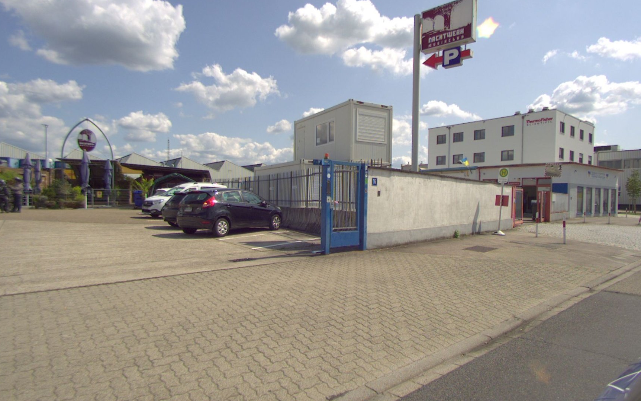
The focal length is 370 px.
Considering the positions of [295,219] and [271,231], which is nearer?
[271,231]

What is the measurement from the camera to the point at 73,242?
31.2ft

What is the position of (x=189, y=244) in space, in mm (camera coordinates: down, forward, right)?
(1087, 9629, -3394)

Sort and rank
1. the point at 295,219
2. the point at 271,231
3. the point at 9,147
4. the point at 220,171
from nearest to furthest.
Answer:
the point at 271,231, the point at 295,219, the point at 9,147, the point at 220,171

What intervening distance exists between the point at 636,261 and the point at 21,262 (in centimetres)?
1429

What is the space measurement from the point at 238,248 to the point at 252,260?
1.58 meters

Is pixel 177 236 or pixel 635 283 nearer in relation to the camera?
pixel 635 283

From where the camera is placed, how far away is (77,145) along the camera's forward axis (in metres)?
33.8

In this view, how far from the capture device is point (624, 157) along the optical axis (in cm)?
6571

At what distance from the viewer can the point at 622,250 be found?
11723mm

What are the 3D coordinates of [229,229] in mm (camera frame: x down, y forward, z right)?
(850, 11419, -2800)

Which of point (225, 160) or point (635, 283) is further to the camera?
point (225, 160)

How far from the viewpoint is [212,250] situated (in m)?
8.76

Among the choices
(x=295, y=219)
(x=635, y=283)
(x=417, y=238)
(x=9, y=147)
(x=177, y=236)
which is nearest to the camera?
(x=635, y=283)

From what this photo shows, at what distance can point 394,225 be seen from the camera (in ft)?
31.8

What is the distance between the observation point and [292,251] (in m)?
8.67

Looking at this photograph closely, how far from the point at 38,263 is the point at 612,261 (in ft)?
42.8

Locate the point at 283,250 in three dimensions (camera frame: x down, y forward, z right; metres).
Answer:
(1.15, 8.87, -0.90)

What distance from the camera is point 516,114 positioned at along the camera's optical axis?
180 feet

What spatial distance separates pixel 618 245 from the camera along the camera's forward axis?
13.0 meters

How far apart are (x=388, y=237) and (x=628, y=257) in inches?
276

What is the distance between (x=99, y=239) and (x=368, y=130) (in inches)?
454

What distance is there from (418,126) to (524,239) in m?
5.53
